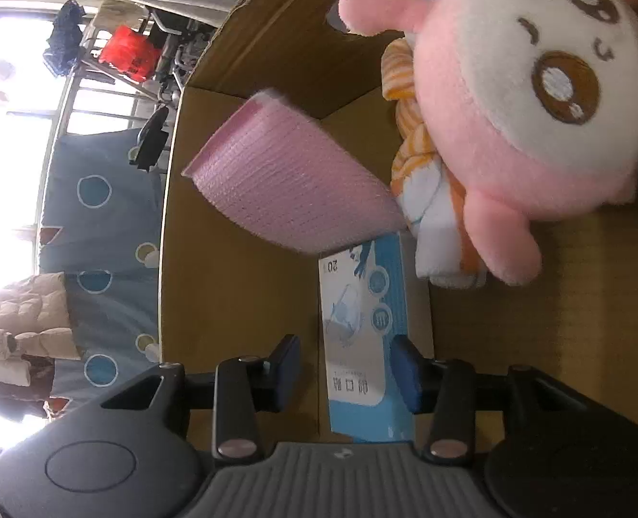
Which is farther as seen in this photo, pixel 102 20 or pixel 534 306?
pixel 102 20

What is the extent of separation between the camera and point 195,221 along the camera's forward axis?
22.9cm

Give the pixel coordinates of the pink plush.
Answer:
(530,124)

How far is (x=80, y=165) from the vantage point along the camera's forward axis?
1.813 meters

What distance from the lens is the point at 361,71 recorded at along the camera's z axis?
205 mm

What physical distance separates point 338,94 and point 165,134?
174.5 centimetres

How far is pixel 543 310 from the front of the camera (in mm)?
136

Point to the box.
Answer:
(367,346)

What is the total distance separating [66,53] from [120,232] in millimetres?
1175

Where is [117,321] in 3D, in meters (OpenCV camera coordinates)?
(-1.359, 0.412, 2.121)

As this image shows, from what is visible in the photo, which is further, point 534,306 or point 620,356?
point 534,306

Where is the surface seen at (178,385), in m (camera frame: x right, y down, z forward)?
(-0.034, 0.030, 0.079)

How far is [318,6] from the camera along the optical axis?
0.503 ft

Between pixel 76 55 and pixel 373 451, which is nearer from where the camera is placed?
pixel 373 451

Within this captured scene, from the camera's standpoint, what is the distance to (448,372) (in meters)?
0.084

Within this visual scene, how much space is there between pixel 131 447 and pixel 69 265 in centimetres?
237.3

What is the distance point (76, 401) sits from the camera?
1967 mm

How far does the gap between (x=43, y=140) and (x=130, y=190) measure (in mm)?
787

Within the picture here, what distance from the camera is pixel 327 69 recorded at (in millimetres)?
206
